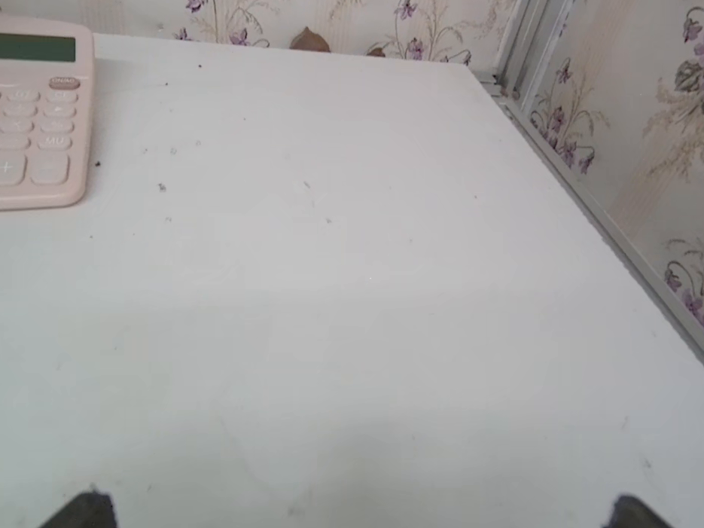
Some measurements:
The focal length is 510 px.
> Taking the spot at pixel (477,291) as the reference, how far behind it is the spot at pixel (540,235) in depth in cm?
4.9 cm
> The spot at pixel (457,15): less than 100 cm from camera?
yes
> If you measured straight from the spot at pixel (492,355) to the spot at pixel (540,235) with a ruler, what would you get in cm?
11.6 cm
> Order the spot at pixel (394,474) and the spot at pixel (225,18) by distance to the camera: which is closest?
the spot at pixel (394,474)
> What distance is the spot at pixel (492,355) from the camera at in cm?
26.8 cm
> Say the depth of the spot at pixel (123,308). [cm]
24.5 cm
> What's the 3D distance the spot at pixel (123,308) to the spot at pixel (477,291) in cm?
19.2 cm
